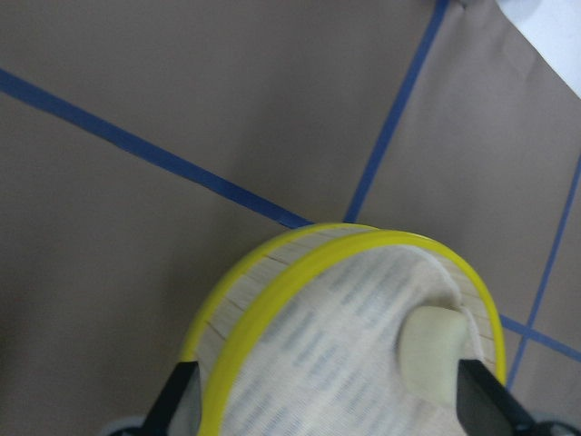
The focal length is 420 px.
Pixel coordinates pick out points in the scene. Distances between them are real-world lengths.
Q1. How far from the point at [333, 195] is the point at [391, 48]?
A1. about 5 inches

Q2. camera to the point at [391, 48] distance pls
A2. about 12 inches

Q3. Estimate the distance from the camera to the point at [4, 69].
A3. about 8 inches

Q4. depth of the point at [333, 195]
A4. about 12 inches

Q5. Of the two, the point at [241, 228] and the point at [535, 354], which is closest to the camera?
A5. the point at [241, 228]

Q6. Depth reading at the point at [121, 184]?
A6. about 9 inches

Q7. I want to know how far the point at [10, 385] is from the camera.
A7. about 8 inches

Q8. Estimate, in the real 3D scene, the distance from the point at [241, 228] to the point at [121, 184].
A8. about 3 inches

